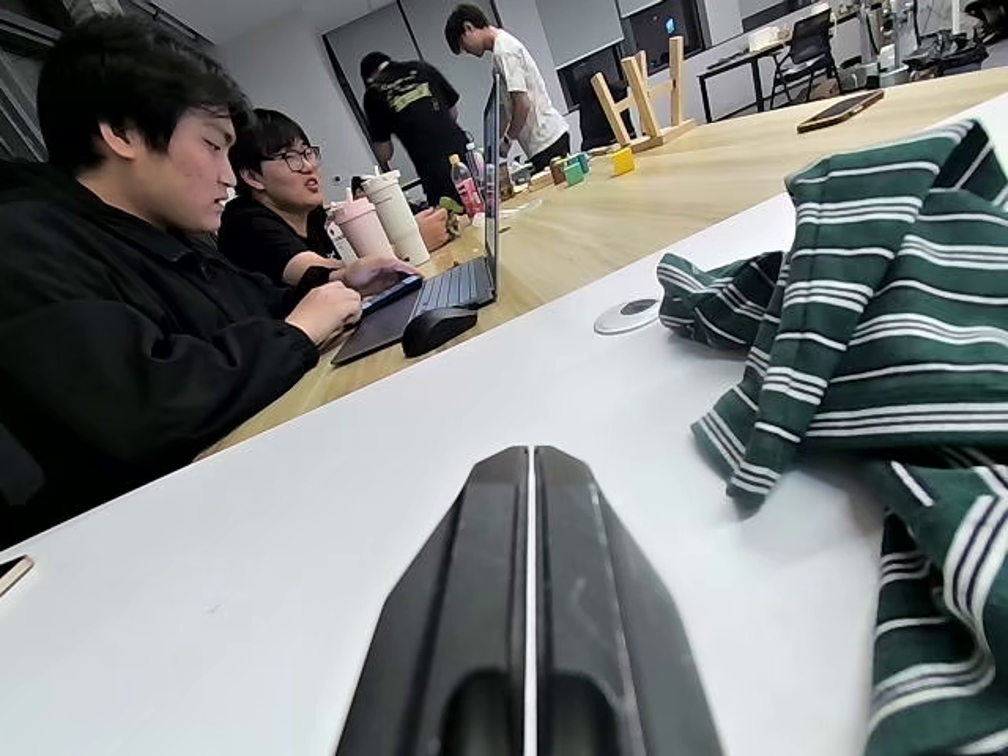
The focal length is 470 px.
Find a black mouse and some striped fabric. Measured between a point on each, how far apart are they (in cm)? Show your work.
Black mouse: pixel (435, 326), depth ≈ 51.9 cm
Striped fabric: pixel (873, 329), depth ≈ 16.7 cm
Offset across the image ≈ 22.1 cm
Depth offset = 51.9 - 16.7 = 35.2 cm
Distance = sqrt(offset across the image^2 + depth offset^2) = sqrt(22.1^2 + 35.2^2) = 41.6 cm
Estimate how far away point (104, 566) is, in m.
0.367
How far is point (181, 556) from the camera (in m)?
0.333
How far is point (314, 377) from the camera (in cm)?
64.4
